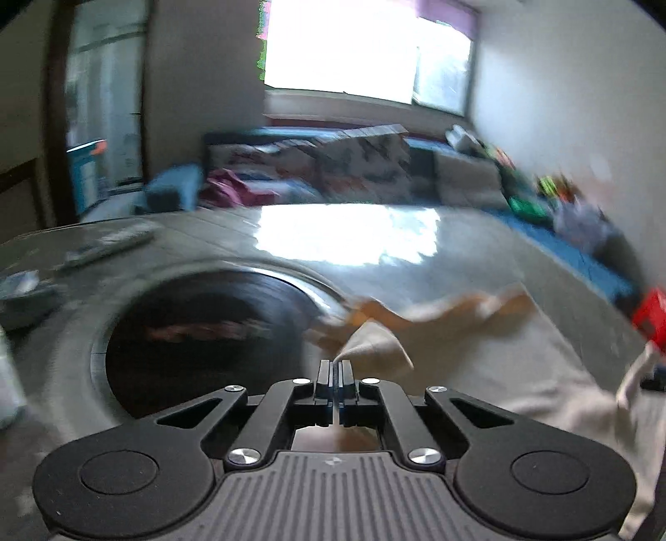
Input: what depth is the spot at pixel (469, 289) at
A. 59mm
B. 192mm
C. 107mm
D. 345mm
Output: D.
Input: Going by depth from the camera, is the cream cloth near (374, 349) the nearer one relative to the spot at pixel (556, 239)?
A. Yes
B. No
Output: A.
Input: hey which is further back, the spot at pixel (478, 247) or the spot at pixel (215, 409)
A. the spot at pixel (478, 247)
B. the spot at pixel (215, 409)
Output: A.
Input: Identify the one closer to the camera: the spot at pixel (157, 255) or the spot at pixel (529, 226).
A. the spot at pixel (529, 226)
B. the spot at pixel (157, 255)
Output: B.
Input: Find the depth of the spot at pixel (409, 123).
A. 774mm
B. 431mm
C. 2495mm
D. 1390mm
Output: C.
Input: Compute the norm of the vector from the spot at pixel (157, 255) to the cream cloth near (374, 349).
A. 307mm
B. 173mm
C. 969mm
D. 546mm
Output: A.
